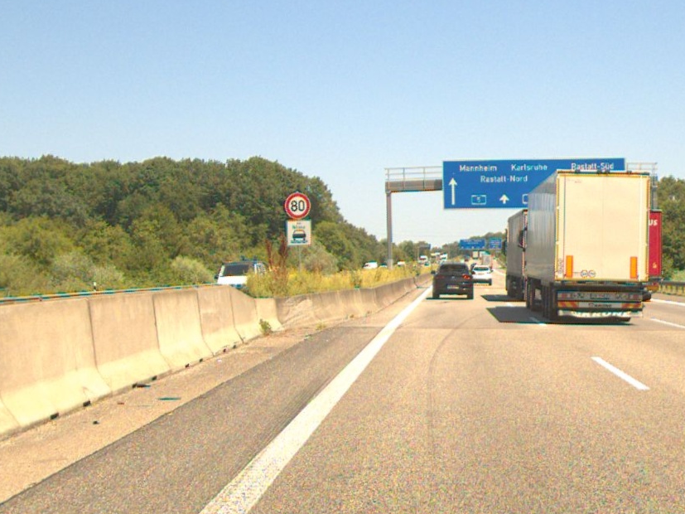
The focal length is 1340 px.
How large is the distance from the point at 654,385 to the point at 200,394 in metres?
5.87

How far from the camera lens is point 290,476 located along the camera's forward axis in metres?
10.0

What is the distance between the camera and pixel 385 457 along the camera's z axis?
1098cm

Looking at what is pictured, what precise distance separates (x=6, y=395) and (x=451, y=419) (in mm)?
4366

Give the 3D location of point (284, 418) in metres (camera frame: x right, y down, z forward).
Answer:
(-0.59, 1.58, 13.82)

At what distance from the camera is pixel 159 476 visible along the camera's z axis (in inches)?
401

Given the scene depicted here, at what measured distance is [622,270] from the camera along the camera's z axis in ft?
114

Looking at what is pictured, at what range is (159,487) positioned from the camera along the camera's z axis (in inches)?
376

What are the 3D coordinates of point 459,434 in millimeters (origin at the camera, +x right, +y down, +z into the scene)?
(1090, 1579, 12415)

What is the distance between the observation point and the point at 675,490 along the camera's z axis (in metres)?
9.12

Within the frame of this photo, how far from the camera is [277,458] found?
10.9m

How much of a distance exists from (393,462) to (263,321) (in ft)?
66.2

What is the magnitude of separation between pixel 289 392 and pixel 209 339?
7.35 meters

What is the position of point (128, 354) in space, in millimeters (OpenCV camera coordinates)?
(-2790, 1225, 17984)

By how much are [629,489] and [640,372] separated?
10.7 m

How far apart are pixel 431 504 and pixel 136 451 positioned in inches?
136

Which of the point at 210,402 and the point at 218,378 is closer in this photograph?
the point at 210,402

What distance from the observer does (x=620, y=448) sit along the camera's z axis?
11334 millimetres

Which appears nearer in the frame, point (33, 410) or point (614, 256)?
point (33, 410)

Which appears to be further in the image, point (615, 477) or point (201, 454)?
point (201, 454)

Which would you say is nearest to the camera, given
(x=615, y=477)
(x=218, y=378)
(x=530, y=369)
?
(x=615, y=477)

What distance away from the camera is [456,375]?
1901cm

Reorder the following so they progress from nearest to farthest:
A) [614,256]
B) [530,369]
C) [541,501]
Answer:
[541,501]
[530,369]
[614,256]
